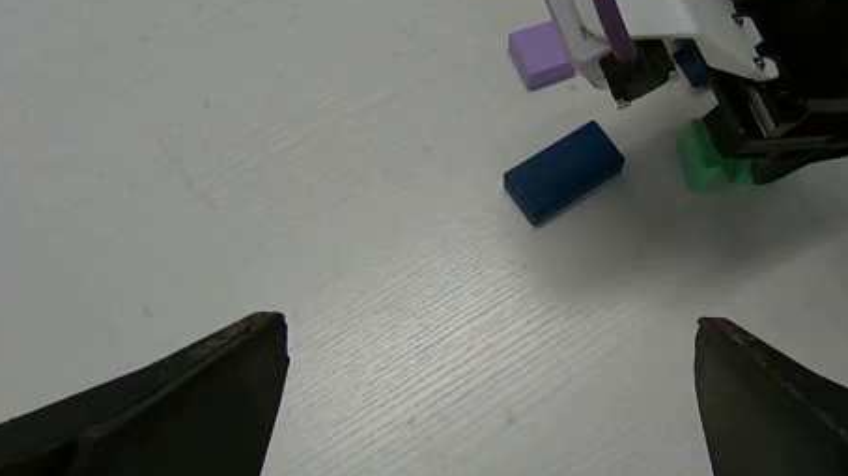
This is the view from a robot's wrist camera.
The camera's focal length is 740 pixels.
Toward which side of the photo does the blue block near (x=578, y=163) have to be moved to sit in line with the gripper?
left

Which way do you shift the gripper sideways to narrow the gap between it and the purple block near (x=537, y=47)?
right

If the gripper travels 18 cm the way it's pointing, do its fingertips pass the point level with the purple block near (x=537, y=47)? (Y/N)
N

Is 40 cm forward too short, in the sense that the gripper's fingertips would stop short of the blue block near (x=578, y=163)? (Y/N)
N

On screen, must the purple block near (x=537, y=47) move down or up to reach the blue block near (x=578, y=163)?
down

